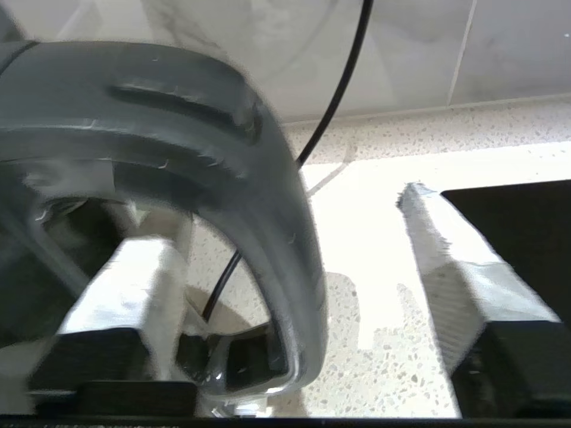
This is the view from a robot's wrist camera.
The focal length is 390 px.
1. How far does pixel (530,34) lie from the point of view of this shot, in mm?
About 294 mm.
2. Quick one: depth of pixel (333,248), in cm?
About 31.7 cm.
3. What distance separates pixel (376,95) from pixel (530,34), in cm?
About 11.6 cm.
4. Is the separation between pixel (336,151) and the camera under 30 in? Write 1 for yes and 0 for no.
1
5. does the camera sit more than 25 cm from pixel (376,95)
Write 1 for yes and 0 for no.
1
